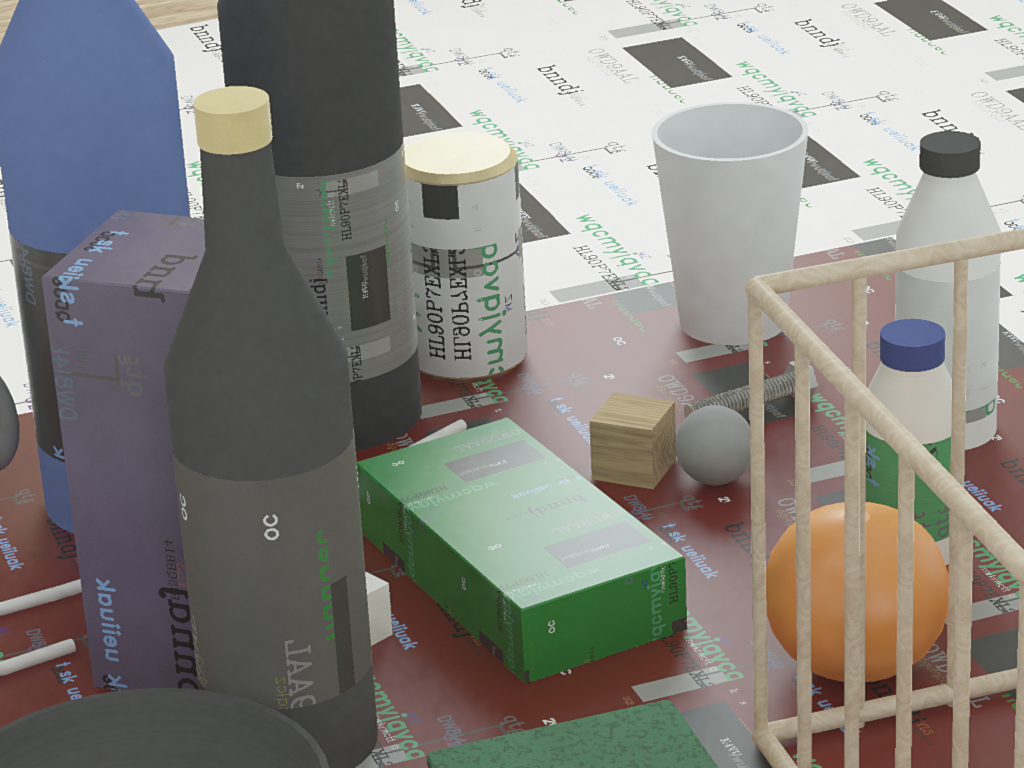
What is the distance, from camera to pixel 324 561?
4.186ft

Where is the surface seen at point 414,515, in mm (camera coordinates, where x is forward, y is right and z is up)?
(1446, -46, -62)

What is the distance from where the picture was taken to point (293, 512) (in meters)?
1.26

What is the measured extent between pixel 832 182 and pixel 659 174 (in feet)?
5.94

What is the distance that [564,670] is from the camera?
138.9cm

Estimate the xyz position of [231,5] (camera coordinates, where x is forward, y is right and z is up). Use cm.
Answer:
(150.4, -13.7, 18.5)

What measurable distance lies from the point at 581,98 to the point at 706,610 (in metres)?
2.32

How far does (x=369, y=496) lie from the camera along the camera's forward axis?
1490mm

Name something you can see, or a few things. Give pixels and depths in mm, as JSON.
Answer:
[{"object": "ball", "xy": [713, 445], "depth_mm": 1515}, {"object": "bottle", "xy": [267, 456], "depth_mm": 1245}]

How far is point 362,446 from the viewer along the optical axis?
62.64 inches

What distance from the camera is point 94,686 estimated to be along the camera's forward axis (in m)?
1.40

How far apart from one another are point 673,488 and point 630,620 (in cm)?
15.5

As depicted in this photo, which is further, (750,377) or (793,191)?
(793,191)

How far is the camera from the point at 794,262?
1774 millimetres

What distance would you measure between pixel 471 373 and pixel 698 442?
17.7 centimetres

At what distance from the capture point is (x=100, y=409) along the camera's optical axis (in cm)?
132.5

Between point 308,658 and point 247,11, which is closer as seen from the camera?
point 308,658

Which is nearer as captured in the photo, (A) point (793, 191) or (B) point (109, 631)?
(B) point (109, 631)
